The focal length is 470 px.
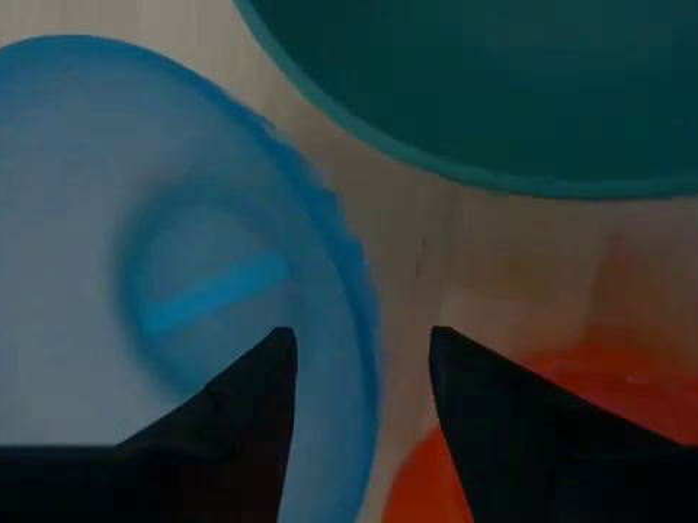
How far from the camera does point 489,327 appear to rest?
0.161 metres

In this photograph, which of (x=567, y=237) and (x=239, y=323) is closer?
(x=567, y=237)

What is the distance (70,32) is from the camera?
194mm

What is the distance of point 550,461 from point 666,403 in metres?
0.109

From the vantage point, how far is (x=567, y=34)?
0.440 ft

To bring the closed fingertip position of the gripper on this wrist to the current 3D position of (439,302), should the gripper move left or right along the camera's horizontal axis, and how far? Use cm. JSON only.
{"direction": "right", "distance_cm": 2.6}

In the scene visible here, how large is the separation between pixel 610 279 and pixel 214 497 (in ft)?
0.451

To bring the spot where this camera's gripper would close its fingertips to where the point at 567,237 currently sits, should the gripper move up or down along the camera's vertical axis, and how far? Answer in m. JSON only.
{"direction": "up", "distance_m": 0.028}

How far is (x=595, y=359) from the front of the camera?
149 millimetres

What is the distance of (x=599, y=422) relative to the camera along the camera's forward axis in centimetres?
6.5

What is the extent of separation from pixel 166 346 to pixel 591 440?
0.578 feet

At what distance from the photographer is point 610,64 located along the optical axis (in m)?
0.127

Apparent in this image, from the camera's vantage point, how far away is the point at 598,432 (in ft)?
0.204

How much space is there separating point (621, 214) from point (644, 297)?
0.085 feet

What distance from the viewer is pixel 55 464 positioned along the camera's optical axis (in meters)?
0.033

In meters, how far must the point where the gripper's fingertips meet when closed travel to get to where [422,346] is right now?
0.065

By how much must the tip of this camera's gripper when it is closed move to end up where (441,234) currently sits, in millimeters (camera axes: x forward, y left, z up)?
(51, -26, 29)

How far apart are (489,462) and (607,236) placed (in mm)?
95

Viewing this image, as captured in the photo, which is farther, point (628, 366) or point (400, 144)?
point (628, 366)

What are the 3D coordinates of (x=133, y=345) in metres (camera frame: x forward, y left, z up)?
(0.198, 0.093, -0.036)

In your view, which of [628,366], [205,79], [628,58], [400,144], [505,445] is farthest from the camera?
[205,79]

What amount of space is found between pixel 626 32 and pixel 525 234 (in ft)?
0.199

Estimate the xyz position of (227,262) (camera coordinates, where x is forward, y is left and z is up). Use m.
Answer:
(0.181, 0.047, 0.000)

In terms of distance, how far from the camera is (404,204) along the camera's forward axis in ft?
0.534

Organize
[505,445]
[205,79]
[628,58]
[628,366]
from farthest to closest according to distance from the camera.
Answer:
[205,79]
[628,366]
[628,58]
[505,445]

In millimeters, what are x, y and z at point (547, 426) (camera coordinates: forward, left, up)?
(64, -26, -22)

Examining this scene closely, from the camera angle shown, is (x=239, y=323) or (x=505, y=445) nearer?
(x=505, y=445)
